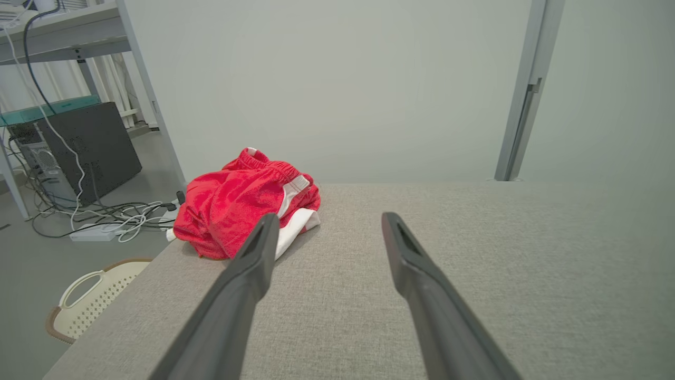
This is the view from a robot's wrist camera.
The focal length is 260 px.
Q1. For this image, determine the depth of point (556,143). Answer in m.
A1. around 0.66 m

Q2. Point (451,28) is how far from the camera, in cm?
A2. around 57 cm

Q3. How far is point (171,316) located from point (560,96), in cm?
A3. around 87 cm

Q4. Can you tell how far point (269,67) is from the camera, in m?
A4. around 0.66 m

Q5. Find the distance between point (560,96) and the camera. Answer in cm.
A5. around 60 cm

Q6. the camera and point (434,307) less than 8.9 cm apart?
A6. yep

